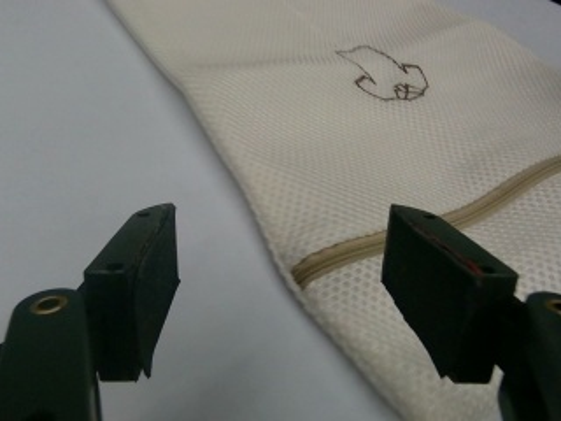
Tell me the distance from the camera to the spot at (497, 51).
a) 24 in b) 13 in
b
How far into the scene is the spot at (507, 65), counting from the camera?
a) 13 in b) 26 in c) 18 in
a
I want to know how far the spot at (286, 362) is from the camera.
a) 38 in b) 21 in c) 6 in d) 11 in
c
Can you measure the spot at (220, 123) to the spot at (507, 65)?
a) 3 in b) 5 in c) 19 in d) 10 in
d
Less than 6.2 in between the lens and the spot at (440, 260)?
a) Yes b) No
a
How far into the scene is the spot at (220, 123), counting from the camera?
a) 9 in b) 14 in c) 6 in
a
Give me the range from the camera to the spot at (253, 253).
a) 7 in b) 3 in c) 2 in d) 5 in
a
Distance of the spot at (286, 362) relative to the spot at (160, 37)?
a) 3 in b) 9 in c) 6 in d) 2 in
b
